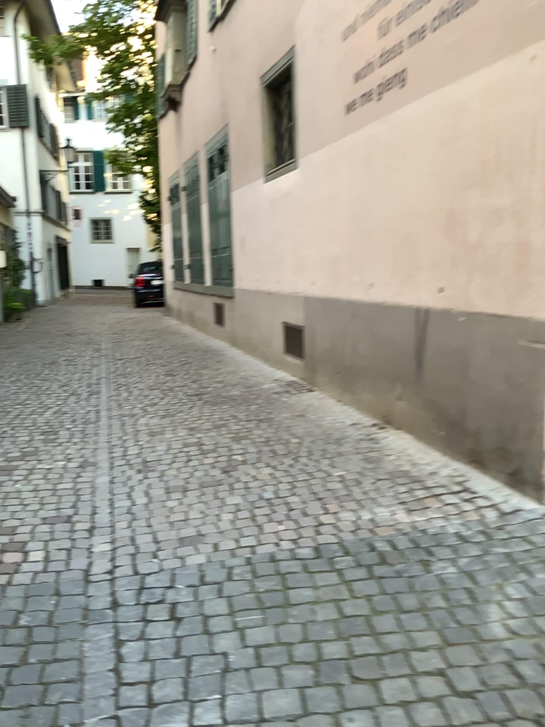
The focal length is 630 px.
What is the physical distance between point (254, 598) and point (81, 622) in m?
0.63

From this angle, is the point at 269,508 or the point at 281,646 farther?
the point at 269,508

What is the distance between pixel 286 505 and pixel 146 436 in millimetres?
1662

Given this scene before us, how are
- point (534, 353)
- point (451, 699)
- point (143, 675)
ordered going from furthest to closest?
point (534, 353)
point (143, 675)
point (451, 699)

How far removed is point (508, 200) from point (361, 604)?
212 cm

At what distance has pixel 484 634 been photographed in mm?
2111

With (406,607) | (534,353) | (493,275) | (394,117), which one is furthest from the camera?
(394,117)

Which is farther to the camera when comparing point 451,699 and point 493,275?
point 493,275

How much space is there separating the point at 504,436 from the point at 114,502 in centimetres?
212

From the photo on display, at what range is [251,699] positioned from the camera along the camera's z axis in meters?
1.88

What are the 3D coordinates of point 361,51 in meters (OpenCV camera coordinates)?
(0.66, -2.30, 4.65)

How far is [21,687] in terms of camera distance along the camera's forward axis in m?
1.93

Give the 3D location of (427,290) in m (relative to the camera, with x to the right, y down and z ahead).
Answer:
(0.99, -0.47, 4.05)

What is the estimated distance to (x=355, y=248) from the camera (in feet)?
16.2

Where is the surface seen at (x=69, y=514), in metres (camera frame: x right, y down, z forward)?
(-1.04, 0.77, 3.26)

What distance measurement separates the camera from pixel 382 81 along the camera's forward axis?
4394mm

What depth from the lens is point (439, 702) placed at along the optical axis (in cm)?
182

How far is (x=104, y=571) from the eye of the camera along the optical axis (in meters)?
2.67

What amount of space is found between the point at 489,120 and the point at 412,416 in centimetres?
190

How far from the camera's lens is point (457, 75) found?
358cm

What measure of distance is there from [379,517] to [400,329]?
1.68 m

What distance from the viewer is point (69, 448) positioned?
14.3 feet
